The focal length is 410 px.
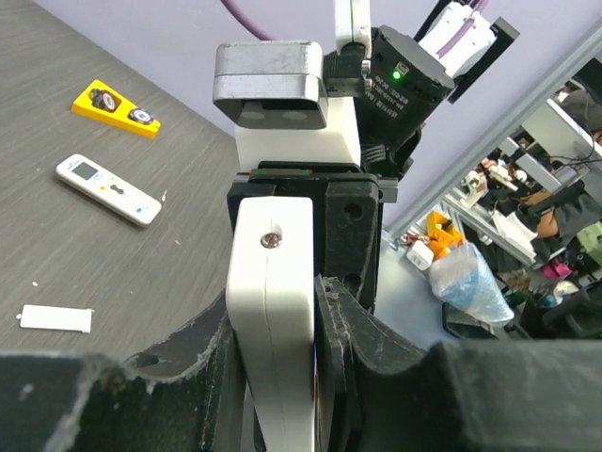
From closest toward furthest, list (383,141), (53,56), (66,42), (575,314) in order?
(383,141) < (53,56) < (66,42) < (575,314)

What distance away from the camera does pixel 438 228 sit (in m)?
1.090

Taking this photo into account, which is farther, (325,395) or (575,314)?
(575,314)

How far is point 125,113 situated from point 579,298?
293.7cm

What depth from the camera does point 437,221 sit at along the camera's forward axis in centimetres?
112.2

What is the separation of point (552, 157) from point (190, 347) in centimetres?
111.1

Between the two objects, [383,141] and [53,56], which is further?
[53,56]

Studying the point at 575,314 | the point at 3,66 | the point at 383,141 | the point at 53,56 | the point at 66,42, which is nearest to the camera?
the point at 383,141

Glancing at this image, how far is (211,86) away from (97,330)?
0.577m

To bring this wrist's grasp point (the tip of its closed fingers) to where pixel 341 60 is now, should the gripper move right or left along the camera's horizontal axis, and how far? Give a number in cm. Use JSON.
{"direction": "right", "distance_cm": 2.1}

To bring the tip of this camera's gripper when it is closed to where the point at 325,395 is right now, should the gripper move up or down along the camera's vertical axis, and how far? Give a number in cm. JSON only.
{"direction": "down", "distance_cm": 2.3}

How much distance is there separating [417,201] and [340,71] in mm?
798

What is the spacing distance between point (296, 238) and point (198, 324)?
31 mm

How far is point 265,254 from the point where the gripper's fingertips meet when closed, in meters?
0.052

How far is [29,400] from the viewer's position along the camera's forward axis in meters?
0.030

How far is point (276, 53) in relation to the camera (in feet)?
0.487

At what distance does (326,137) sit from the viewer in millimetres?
181

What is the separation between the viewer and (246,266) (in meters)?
0.097

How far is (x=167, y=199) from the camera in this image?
0.608 metres

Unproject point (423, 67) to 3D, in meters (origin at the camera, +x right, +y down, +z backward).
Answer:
(0.066, -0.086, -0.220)

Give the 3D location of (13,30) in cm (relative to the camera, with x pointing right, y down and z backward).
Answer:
(-47.9, -32.5, -66.3)

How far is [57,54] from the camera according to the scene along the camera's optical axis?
69.1 cm

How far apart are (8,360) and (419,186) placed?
2.997ft

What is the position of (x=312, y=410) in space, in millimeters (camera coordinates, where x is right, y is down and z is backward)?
(4, 58, -127)

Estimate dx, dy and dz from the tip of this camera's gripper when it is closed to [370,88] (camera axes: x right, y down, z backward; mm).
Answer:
(44, -95, -76)

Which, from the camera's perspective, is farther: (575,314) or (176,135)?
(575,314)

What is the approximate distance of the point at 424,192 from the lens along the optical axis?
2.948 ft
